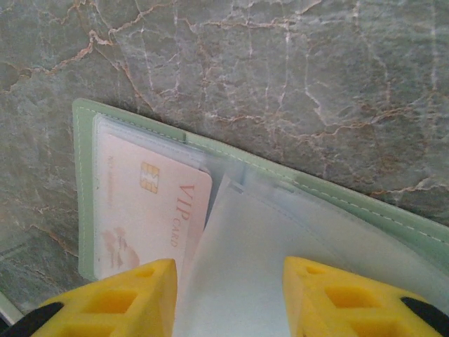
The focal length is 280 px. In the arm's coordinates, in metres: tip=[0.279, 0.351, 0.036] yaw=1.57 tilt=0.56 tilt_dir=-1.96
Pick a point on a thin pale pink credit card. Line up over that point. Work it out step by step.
Thin pale pink credit card: pixel (151, 201)
Going straight down, the gripper lands at: (243, 253)
Error right in the image ~ -0.038 m
Error up in the image ~ 0.015 m
Image right, in the arm's axes = (cos(yaw), sin(yaw)) = (cos(1.57), sin(1.57)) = (0.001, 1.000)
Image up, in the arm's axes = (-sin(yaw), cos(yaw)) = (-1.000, 0.001)
Move = error right * image right + error up * image up = -0.038 * (0.001, 1.000) + 0.015 * (-1.000, 0.001) = (-0.015, -0.038) m
Target = tip + move = (0.279, 0.351) + (-0.015, -0.038) = (0.264, 0.313) m
Length of the move = sqrt((-0.015)**2 + (-0.038)**2) = 0.041 m
Lined up to begin with (within 0.02 m)? 0.041 >= 0.02, so no
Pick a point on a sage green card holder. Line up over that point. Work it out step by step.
Sage green card holder: pixel (421, 234)
Going straight down, the gripper lands at: (243, 253)
Error right in the image ~ 0.054 m
Error up in the image ~ 0.019 m
Image right, in the arm's axes = (cos(yaw), sin(yaw)) = (cos(1.57), sin(1.57)) = (0.001, 1.000)
Image up, in the arm's axes = (-sin(yaw), cos(yaw)) = (-1.000, 0.001)
Move = error right * image right + error up * image up = 0.054 * (0.001, 1.000) + 0.019 * (-1.000, 0.001) = (-0.019, 0.054) m
Target = tip + move = (0.279, 0.351) + (-0.019, 0.054) = (0.260, 0.405) m
Length of the move = sqrt((-0.019)**2 + 0.054**2) = 0.057 m
Lined up to begin with (within 0.02 m)? 0.057 >= 0.02, so no
